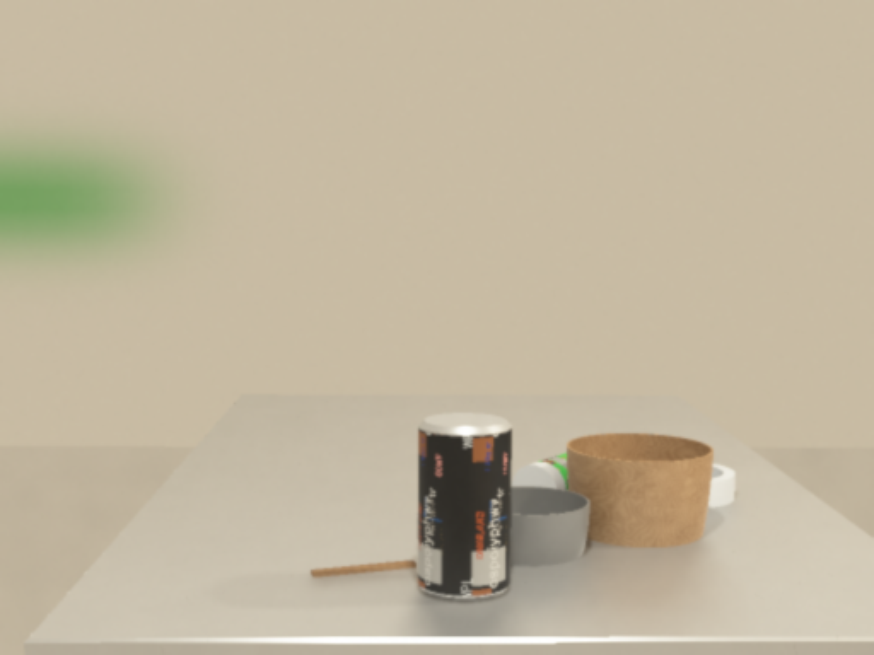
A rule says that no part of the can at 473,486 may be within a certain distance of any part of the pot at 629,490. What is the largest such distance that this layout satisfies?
0.126 m.
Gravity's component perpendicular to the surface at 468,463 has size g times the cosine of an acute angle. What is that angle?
90 degrees.
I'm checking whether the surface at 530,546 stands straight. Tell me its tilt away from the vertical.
8 degrees.
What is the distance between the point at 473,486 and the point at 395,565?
0.122 m.
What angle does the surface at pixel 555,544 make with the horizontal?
82 degrees.
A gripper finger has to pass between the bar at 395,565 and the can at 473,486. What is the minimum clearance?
0.027 m.
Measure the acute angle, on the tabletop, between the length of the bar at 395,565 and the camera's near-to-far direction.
71 degrees.
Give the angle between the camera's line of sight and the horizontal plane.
6 degrees.
